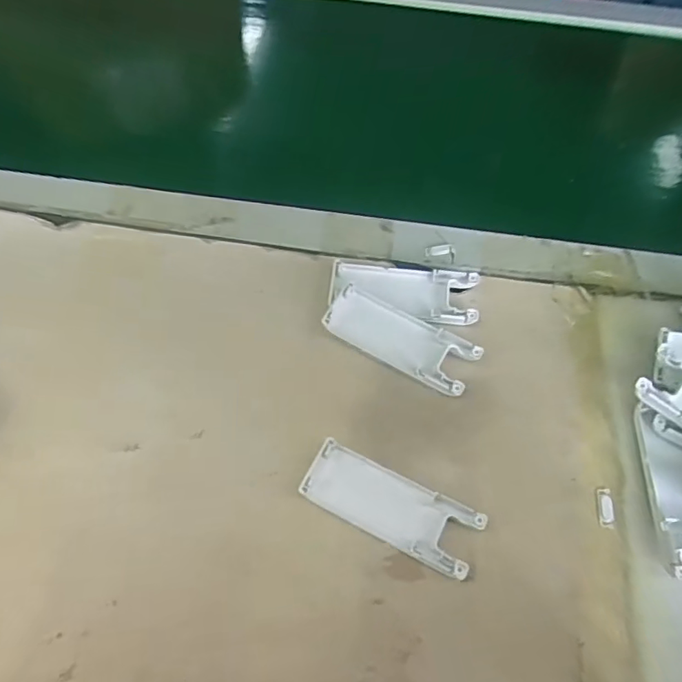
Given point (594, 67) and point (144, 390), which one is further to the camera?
point (594, 67)

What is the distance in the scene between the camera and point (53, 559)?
31.1cm

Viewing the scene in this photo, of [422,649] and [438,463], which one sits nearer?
[422,649]

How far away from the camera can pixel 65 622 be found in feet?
0.964

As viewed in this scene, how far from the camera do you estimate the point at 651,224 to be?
3.504ft

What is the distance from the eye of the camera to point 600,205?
1.152 meters

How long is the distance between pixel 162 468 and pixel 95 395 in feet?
0.234

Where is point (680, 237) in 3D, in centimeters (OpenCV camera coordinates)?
(62.5, -19.0, 99.5)

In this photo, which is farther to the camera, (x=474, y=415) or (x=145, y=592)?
(x=474, y=415)

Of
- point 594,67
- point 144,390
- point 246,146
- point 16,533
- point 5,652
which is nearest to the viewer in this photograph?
point 5,652

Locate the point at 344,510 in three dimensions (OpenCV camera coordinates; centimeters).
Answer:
(0.2, 10.2, 32.5)

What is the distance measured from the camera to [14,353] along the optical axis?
0.374 meters

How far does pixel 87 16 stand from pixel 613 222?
104.3 cm

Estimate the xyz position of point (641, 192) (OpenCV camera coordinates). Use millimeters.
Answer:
(611, -302, 1101)

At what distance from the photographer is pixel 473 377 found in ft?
1.189

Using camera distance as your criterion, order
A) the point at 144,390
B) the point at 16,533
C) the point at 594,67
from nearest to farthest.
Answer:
1. the point at 16,533
2. the point at 144,390
3. the point at 594,67

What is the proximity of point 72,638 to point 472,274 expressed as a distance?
13.08 inches

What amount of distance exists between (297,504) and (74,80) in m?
0.855

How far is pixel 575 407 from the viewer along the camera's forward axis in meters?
0.359

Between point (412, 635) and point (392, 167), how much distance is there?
90.0 cm

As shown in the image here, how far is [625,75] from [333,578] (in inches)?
32.46

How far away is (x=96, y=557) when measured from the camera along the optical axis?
31.1 cm

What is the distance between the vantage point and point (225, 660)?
0.286m
